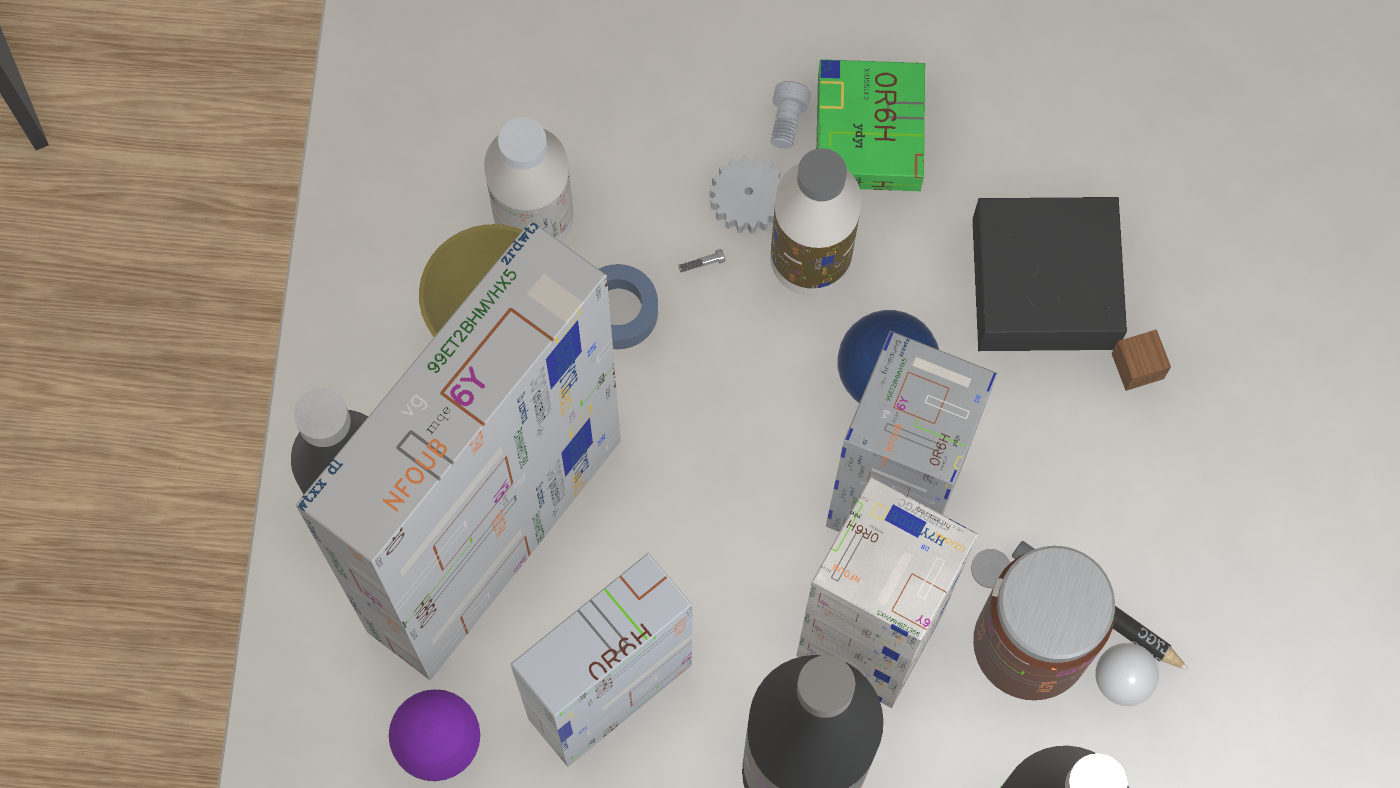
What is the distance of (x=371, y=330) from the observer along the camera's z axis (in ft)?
5.764

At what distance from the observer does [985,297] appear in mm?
1723

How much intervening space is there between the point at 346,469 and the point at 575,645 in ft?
0.642

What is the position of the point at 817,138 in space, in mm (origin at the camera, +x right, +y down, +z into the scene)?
(79, -171, 1778)

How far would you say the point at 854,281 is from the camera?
1.769 meters

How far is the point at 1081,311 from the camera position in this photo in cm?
172.1

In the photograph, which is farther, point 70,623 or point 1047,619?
point 70,623

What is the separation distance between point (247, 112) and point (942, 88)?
105.3cm

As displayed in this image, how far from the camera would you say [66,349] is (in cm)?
258.5

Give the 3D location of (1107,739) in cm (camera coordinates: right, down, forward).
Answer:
(25.8, 21.9, 168.1)

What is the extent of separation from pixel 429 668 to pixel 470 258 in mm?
262

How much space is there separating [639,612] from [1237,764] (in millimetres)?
422

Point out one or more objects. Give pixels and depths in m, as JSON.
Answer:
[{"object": "bolt", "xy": [788, 111], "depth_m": 1.782}, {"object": "gear", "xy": [736, 190], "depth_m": 1.774}]

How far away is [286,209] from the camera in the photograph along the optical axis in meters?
2.629

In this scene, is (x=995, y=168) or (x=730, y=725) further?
(x=995, y=168)

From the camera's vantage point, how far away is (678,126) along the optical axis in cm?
180.0

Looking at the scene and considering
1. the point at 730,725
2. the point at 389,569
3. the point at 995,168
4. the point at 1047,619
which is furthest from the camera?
the point at 995,168

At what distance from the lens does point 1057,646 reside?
1.568 metres
